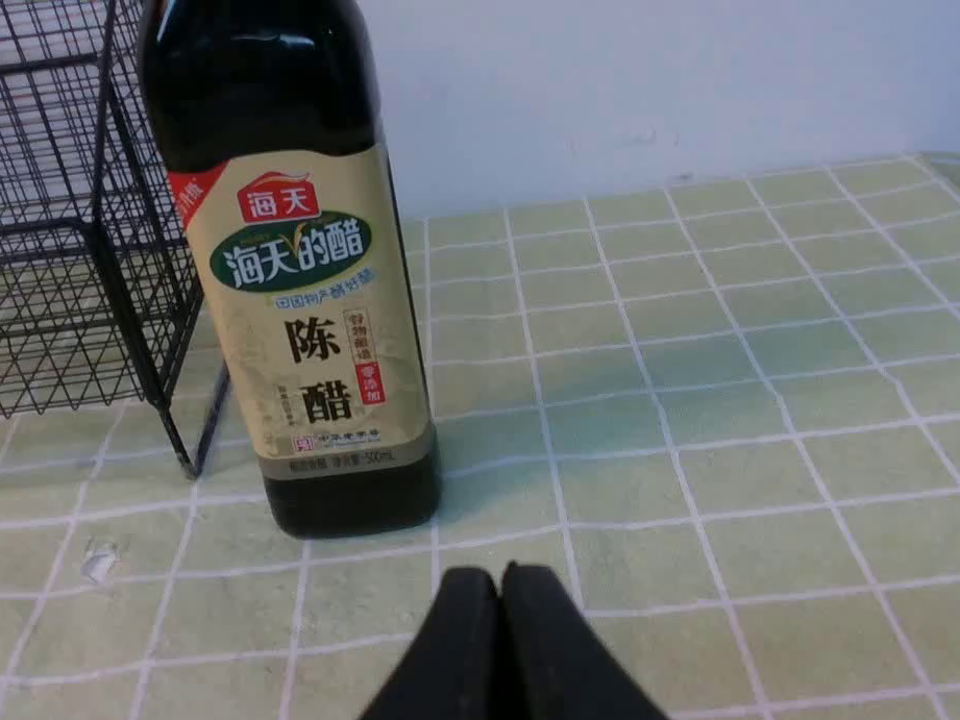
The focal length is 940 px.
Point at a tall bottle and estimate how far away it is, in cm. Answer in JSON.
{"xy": [260, 87], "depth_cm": 24.8}
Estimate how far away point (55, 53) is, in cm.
51.8
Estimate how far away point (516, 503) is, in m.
0.362
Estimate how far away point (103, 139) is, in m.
0.345
